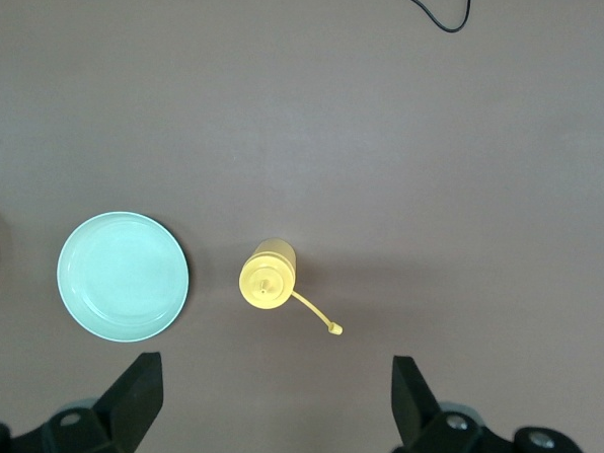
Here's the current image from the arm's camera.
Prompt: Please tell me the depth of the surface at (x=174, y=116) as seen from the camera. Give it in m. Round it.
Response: 0.59 metres

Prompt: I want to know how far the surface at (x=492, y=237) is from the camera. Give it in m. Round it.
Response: 0.59 metres

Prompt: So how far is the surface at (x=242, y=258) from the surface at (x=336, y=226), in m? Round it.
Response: 0.15 metres

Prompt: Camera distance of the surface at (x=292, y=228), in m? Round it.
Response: 0.60 metres

